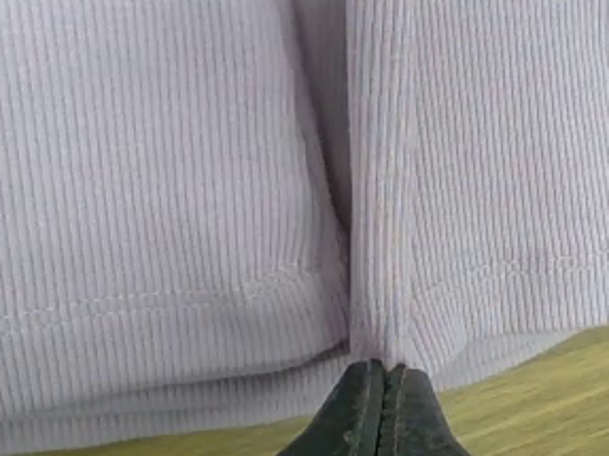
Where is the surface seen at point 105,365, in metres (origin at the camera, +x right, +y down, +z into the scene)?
(-0.035, 0.025, 0.153)

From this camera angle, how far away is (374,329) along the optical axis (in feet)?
0.515

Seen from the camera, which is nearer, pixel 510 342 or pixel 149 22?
pixel 149 22

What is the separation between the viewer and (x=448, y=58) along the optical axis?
16.4cm

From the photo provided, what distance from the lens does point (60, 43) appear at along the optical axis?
14.6cm

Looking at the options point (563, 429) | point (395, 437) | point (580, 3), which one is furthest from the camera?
point (563, 429)

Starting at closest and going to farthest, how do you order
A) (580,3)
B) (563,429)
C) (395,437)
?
(395,437) < (580,3) < (563,429)

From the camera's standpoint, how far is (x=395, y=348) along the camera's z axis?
158 mm

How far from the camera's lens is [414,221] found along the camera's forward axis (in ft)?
0.539

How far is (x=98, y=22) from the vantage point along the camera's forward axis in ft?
0.482

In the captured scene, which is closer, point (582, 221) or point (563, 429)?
point (582, 221)

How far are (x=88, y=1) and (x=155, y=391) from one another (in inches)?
2.75

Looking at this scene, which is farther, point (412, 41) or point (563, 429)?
point (563, 429)

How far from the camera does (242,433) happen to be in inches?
6.78

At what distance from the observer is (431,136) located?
165 mm

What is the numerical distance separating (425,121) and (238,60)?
0.038 m

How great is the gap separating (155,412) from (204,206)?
4.2cm

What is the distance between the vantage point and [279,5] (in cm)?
15.4

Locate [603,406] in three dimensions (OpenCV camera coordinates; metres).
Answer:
(0.076, 0.045, 0.201)

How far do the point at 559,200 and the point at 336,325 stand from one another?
0.182 feet

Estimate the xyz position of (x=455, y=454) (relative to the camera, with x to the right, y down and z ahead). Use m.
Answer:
(0.018, 0.027, 0.096)

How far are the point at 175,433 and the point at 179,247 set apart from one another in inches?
1.54
